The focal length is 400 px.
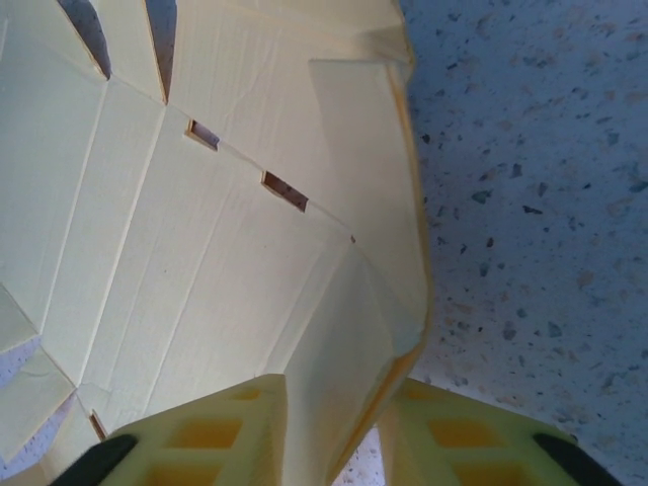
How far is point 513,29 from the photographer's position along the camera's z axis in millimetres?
94

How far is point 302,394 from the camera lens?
0.114 m

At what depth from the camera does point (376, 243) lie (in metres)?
0.099

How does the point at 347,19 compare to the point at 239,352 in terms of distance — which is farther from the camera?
the point at 239,352

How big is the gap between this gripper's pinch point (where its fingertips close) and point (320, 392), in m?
0.014

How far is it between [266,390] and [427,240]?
0.183 feet

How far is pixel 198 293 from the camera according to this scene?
15.0 centimetres

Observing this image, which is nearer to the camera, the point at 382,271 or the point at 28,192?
the point at 382,271

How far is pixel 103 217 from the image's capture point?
18.0 cm

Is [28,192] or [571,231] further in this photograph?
[28,192]

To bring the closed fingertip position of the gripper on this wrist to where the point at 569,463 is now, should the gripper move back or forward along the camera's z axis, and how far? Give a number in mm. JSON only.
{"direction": "back", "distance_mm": 37}

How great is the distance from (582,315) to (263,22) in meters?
0.117

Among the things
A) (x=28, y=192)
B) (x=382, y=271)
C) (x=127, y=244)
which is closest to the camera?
(x=382, y=271)

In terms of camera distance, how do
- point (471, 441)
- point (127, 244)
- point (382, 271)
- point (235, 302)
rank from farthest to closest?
1. point (127, 244)
2. point (235, 302)
3. point (382, 271)
4. point (471, 441)

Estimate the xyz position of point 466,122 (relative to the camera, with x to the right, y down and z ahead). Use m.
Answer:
(0.036, -0.032, 0.100)

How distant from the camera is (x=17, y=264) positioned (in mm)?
224

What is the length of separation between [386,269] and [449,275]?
20mm

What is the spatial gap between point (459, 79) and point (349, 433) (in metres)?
0.090

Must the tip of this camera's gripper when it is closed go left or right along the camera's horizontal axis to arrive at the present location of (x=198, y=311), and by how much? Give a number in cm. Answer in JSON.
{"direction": "left", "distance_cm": 4.9}

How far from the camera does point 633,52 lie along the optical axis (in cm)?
8.3

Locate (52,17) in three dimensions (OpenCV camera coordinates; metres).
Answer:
(-0.134, -0.113, 0.193)

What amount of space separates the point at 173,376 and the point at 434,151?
0.132 metres

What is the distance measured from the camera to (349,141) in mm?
99

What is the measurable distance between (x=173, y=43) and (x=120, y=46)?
0.098ft

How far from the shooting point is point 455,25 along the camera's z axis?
10.0cm

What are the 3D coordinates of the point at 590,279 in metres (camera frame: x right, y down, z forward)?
(0.060, 0.007, 0.088)

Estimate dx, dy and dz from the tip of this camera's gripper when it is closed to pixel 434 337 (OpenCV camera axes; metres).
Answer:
(0.028, -0.010, 0.013)
